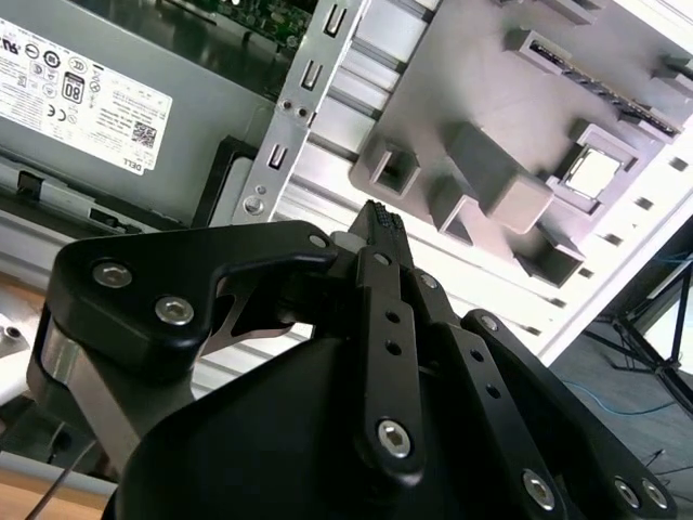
Input: Depth-wise, which is further back, the point at <595, 285> or the point at <658, 333>?
a: the point at <658, 333> b: the point at <595, 285>
Output: a
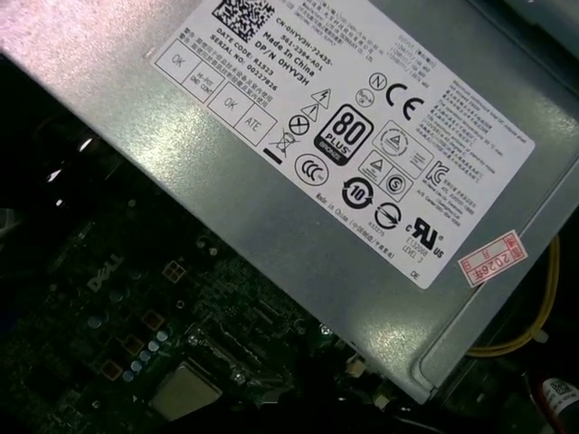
Input: Depth-wise, which is further back, the point at <377, 173> or the point at <122, 288>?
a: the point at <377, 173> b: the point at <122, 288>
Output: b
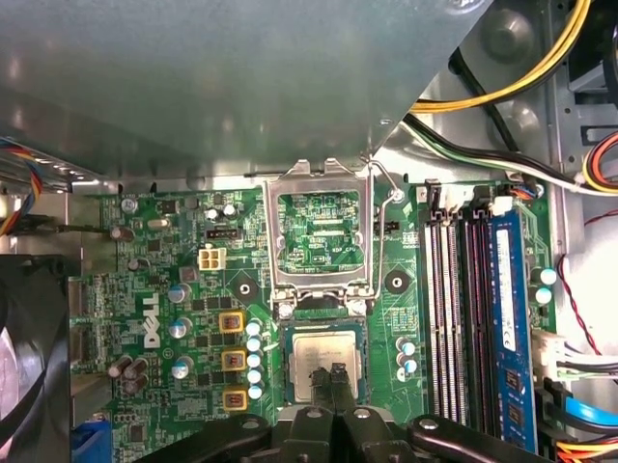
Input: Depth-wise, which is further back, the point at <64, 54> or the point at <513, 353>?
a: the point at <513, 353> b: the point at <64, 54>
Output: a
